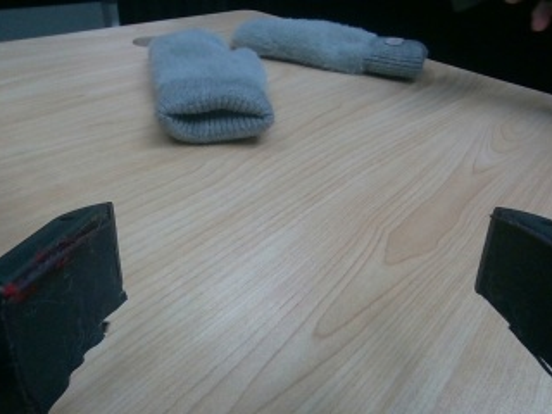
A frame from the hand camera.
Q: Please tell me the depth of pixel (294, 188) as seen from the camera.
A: Approximately 23.5cm.
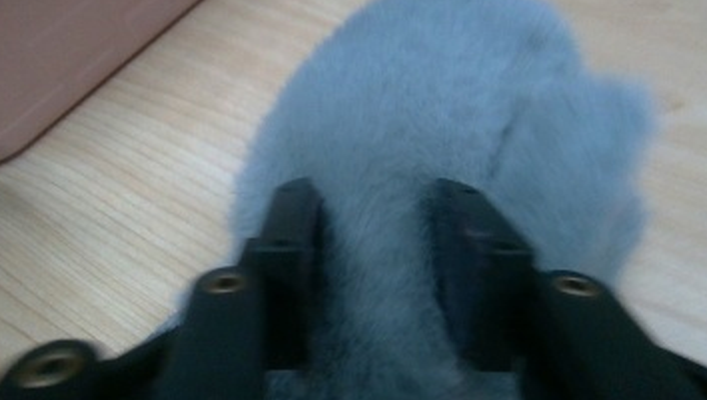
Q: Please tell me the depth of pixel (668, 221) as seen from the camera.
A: Approximately 16.5cm.
